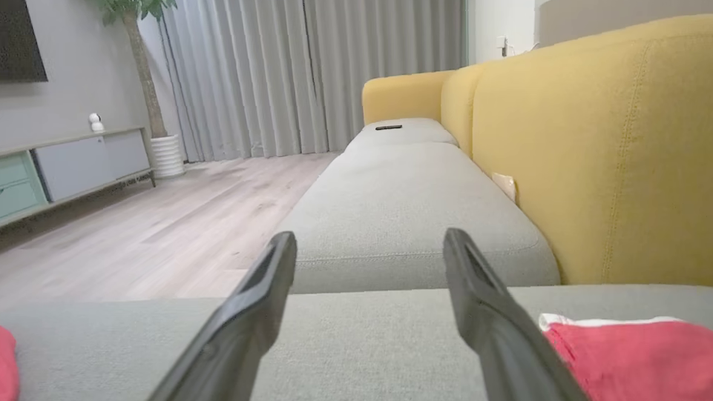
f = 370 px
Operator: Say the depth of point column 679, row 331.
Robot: 263 mm.
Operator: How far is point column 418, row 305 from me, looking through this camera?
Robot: 418 mm.
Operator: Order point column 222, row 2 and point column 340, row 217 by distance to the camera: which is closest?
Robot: Point column 340, row 217.
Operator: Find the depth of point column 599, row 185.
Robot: 543 mm.
